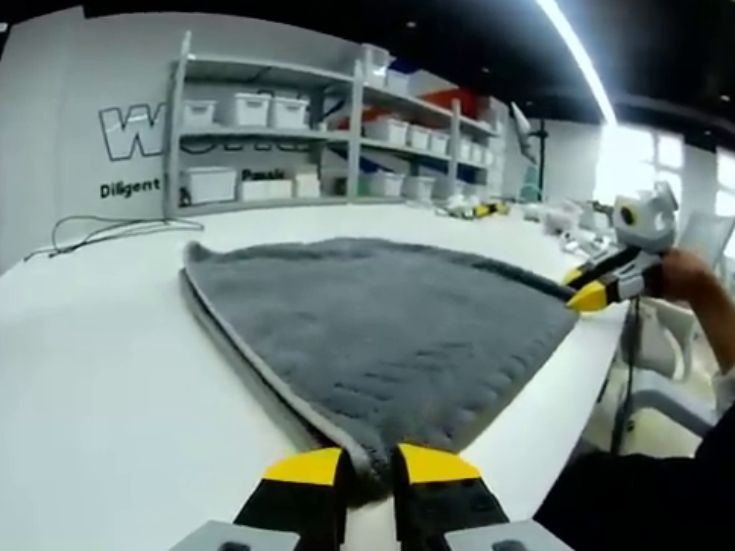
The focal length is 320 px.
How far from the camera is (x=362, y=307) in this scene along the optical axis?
255 millimetres

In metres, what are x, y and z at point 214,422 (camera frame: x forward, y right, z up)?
(0.135, -0.076, -0.071)

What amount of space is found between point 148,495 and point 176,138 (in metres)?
2.220

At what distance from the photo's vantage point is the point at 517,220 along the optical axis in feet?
4.563

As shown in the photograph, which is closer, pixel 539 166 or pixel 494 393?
pixel 494 393

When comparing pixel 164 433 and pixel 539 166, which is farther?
pixel 539 166

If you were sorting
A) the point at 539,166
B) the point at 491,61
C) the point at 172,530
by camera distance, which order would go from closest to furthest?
the point at 172,530 < the point at 539,166 < the point at 491,61

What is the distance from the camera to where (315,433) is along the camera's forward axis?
0.134m

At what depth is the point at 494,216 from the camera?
144.5 centimetres

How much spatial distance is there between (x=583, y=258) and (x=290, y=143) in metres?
2.902

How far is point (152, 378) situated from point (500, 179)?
18.166ft

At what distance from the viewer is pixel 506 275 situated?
0.365 metres

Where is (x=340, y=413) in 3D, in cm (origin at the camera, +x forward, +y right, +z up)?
(13.4, -1.2, -6.1)

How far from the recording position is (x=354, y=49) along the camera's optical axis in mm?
3087

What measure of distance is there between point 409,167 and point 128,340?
4.268 m

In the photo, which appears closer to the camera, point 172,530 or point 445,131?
point 172,530

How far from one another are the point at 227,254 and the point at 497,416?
33.2 cm

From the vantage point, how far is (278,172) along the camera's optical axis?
115.20 inches

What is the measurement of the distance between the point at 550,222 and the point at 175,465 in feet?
4.034

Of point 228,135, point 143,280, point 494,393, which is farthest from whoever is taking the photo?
point 228,135

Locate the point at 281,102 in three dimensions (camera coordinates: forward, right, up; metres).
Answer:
(2.121, -0.638, 1.316)

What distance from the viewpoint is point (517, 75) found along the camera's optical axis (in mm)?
3650

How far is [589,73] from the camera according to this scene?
2569 mm
